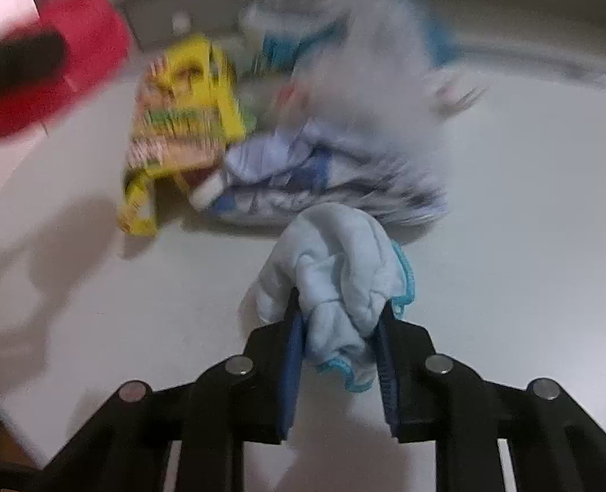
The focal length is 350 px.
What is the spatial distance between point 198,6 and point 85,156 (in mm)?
223

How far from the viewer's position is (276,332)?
9.9 centimetres

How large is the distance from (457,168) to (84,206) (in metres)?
0.281

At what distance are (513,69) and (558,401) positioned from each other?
291 mm

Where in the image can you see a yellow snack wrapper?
(182, 120)

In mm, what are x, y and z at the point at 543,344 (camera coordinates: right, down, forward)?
(107, 48, 129)

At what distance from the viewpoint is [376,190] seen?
0.510 ft

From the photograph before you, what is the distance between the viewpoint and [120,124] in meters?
0.311

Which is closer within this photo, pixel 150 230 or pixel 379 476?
pixel 379 476

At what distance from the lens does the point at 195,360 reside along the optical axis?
16.4cm

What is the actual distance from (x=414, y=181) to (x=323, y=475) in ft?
0.442

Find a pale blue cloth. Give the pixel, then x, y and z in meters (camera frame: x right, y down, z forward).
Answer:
(337,274), at (0.011, 0.010, 0.115)

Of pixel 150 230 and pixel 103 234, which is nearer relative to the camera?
pixel 150 230

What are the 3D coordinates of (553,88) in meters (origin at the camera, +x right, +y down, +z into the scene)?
(0.205, -0.128, 0.216)

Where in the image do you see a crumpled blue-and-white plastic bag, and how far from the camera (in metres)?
(320, 177), 0.158 metres

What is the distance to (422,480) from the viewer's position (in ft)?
0.374

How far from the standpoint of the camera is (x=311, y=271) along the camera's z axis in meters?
0.116

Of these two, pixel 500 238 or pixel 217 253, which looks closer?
pixel 500 238

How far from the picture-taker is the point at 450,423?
61 mm

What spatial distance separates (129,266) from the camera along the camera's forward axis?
8.12 inches
